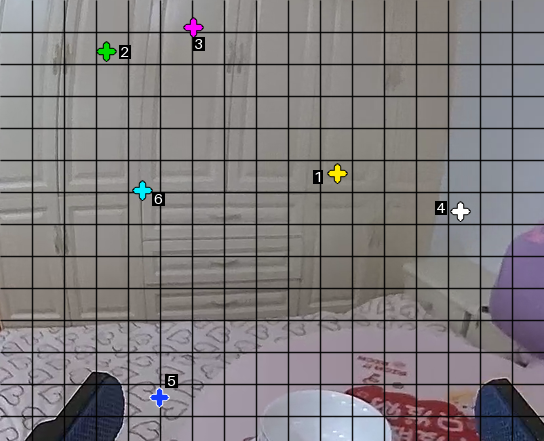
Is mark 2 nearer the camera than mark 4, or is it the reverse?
mark 2
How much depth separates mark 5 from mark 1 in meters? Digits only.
1.10
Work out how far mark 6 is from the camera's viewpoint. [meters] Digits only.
2.05
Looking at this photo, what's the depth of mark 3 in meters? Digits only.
1.88
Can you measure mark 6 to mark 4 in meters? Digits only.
1.66
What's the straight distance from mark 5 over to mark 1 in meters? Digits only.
1.48
